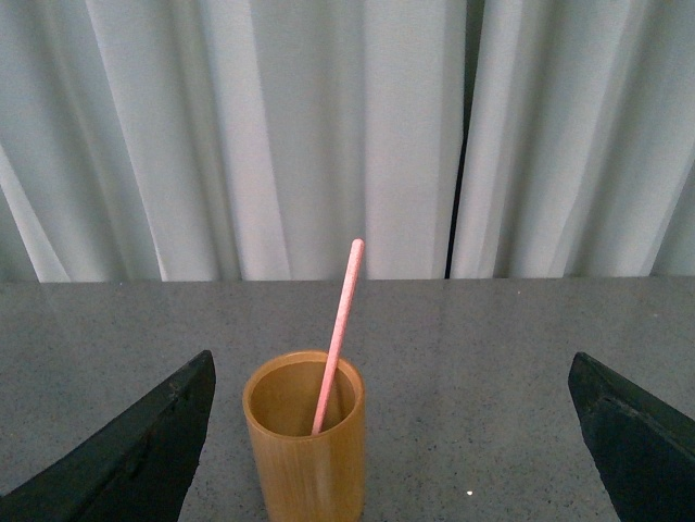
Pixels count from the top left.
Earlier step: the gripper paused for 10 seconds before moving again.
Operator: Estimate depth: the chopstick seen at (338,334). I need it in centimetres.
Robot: Roughly 31.2 centimetres.
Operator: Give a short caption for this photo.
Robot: Pink stick in a brown cup on a grey table
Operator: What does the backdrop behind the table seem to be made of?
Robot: Draped fabric
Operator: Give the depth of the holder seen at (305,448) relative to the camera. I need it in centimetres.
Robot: Roughly 26.5 centimetres from the viewpoint.
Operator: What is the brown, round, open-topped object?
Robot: A cup
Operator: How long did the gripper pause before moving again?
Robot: The gripper paused for 10 seconds.
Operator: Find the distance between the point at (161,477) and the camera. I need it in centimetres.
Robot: Estimated at 7.7 centimetres.
